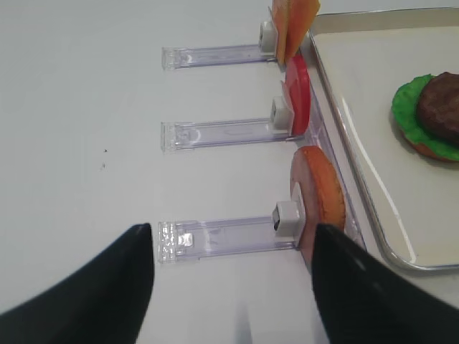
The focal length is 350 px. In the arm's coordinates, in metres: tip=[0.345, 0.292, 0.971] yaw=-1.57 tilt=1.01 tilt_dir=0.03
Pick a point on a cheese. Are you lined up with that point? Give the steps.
Cheese: pixel (294, 21)
Spot straight below the gripper: (243, 340)
Offset right in the image ≈ 0.072 m
Offset up in the image ≈ 0.329 m
Image right, in the arm's axes = (cos(yaw), sin(yaw)) = (cos(-1.57), sin(-1.57)) = (0.001, -1.000)
Image up, in the arm's axes = (-sin(yaw), cos(yaw)) = (1.000, 0.001)
Move = offset right × image right + offset up × image up = 0.072 × (0.001, -1.000) + 0.329 × (1.000, 0.001) = (0.329, -0.072) m
Goal = tip + move = (0.345, 0.292) + (0.329, -0.072) = (0.674, 0.220) m
Length of the move = √(0.329² + (-0.072)²) = 0.337 m
Lined up (within 0.02 m)? 0.337 ≥ 0.02, so no
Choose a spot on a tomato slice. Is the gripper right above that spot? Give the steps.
Tomato slice: pixel (298, 104)
Spot straight below the gripper: (243, 340)
Offset right in the image ≈ 0.064 m
Offset up in the image ≈ 0.203 m
Image right, in the arm's axes = (cos(yaw), sin(yaw)) = (cos(-1.57), sin(-1.57)) = (0.001, -1.000)
Image up, in the arm's axes = (-sin(yaw), cos(yaw)) = (1.000, 0.001)
Move = offset right × image right + offset up × image up = 0.064 × (0.001, -1.000) + 0.203 × (1.000, 0.001) = (0.203, -0.064) m
Goal = tip + move = (0.345, 0.292) + (0.203, -0.064) = (0.548, 0.228) m
Length of the move = √(0.203² + (-0.064)²) = 0.213 m
Lined up (within 0.02 m)? 0.213 ≥ 0.02, so no
